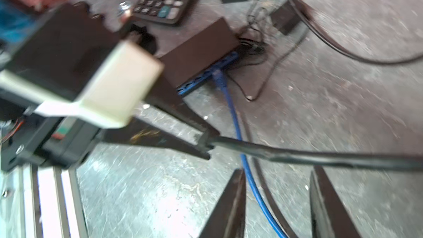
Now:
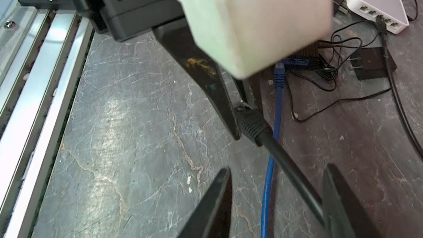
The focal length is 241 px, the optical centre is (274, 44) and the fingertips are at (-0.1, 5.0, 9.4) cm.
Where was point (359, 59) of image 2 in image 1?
[274, 21]
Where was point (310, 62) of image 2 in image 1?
[239, 52]
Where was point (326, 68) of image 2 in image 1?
[255, 46]
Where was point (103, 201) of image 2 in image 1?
out of view
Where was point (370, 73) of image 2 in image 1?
[289, 24]
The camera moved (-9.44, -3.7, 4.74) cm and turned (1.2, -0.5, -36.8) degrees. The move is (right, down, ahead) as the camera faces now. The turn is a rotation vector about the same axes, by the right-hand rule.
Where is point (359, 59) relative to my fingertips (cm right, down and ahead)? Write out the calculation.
Same point in image 1: (274, 21)
Lens distortion: small
Without the rotation = (274, 21) rotated by (-1.2, 0.5, 36.8) degrees = (288, 31)
Disparity in x = 288 − 359 = -71 px
Pixels from centre = 288 − 274 = 14 px
Depth = (focal length × move right − pixels from centre × move ahead) ÷ disparity = (241 × (-9.44) − 14 × 4.74) ÷ (-71) = (-2275.04 − 66.36) ÷ (-71) = -2341.4 ÷ (-71) = 33.0 cm
Right of the camera ≈ 11.7 cm
Down from the camera ≈ 1.9 cm
Offset = (right, down, depth) − fingertips = (11.7, 1.9, 33.0) − (-0.1, 5.0, 9.4) = (11.8, -3.1, 23.6) cm
Between the fingers? no
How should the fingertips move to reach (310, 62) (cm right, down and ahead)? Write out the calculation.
Same point in image 1: (239, 52)
Lens distortion: small
Without the rotation = (239, 52) rotated by (-1.2, 0.5, 36.8) degrees = (242, 35)
Disparity in x = 242 − 310 = -68 px
Pixels from centre = 242 − 274 = -32 px
Depth = (focal length × move right − pixels from centre × move ahead) ÷ disparity = (241 × (-9.44) − (-32) × 4.74) ÷ (-68) = (-2275.04 − (-151.68)) ÷ (-68) = -2123.36 ÷ (-68) = 31.2 cm
Right of the camera = (x − centre x) × depth ÷ focal length = (310 − 274) × 31.2 ÷ 241 = 4.7 cm
Down from the camera = (y − centre y) × depth ÷ focal length = (62 − 44) × 31.2 ÷ 241 = 2.3 cm
Offset = (right, down, depth) − fingertips = (4.7, 2.3, 31.2) − (-0.1, 5.0, 9.4) = (4.8, -2.7, 21.8) cm
Between the fingers? no
